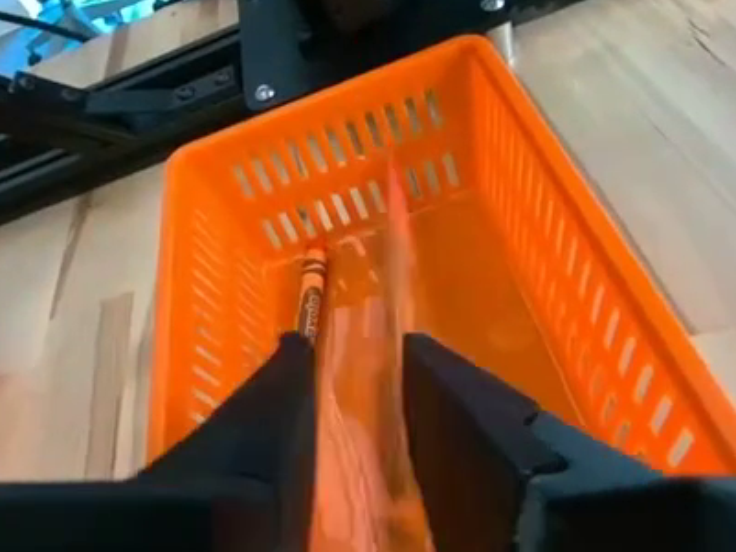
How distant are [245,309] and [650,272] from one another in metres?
0.129

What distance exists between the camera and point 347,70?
10.03 inches

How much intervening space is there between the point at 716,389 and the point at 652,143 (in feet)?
0.439

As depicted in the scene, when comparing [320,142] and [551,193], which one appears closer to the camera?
[551,193]

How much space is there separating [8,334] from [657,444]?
258mm

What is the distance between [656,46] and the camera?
24.8 centimetres

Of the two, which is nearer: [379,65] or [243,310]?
[243,310]

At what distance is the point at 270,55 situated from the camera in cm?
28.2

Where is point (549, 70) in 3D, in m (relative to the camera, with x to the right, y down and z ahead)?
(0.077, -0.088, 0.257)

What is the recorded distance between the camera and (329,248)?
0.744ft

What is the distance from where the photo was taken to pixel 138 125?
28.6cm

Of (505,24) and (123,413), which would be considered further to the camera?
(505,24)

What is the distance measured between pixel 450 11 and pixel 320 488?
8.03 inches

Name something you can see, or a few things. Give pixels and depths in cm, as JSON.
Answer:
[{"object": "blurred orange crayon", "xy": [399, 235], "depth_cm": 21.8}]

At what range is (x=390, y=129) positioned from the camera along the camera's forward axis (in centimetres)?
20.6

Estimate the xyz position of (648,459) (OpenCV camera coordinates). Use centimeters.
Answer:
(6.1, 4.0, 13.6)

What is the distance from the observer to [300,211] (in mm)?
220

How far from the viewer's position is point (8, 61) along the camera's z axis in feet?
8.513
